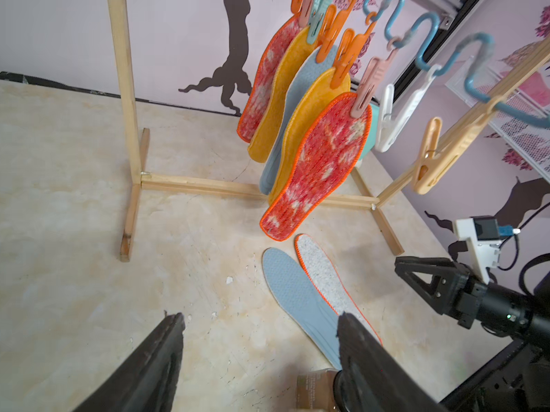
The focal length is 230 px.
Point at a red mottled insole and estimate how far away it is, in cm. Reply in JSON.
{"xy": [335, 138], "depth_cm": 27.9}
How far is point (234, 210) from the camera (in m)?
0.473
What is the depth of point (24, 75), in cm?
48.0
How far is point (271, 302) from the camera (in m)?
0.390
